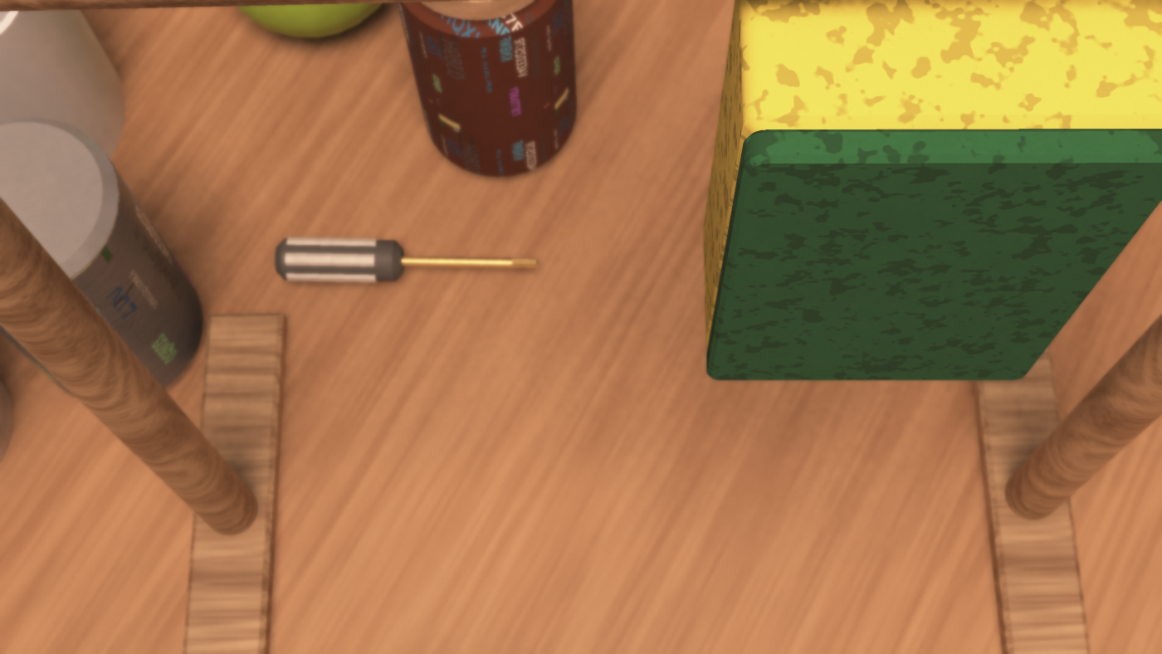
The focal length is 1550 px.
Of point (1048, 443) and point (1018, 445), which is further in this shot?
point (1018, 445)

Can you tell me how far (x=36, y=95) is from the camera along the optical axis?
1.900 feet

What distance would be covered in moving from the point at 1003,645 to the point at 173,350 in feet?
1.081

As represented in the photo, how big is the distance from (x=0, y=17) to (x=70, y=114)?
0.277 feet

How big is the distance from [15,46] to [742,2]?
379mm

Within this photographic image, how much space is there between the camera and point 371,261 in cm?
61.1

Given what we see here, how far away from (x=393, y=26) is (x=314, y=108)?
2.00 inches

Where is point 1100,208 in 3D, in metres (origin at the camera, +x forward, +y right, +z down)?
(0.257, 0.086, -0.020)

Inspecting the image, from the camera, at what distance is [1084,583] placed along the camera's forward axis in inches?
22.77

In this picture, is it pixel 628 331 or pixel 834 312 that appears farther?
pixel 628 331

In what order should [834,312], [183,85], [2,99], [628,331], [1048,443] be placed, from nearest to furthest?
1. [834,312]
2. [1048,443]
3. [2,99]
4. [628,331]
5. [183,85]

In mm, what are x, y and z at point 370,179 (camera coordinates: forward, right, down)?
(643, -87, -61)

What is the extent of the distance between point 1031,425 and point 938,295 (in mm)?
315

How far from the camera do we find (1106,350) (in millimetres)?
611

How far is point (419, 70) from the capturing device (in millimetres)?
581

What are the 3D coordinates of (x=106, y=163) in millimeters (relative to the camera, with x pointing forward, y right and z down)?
(514, -158, -54)

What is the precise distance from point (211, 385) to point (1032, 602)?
1.048ft

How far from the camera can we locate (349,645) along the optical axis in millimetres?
575

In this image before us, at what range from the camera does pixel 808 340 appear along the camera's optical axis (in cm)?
31.7

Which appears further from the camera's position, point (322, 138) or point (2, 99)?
point (322, 138)

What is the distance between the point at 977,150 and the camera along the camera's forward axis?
0.792ft

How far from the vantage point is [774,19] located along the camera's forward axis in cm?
25.0

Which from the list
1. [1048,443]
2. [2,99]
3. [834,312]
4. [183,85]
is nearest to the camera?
[834,312]
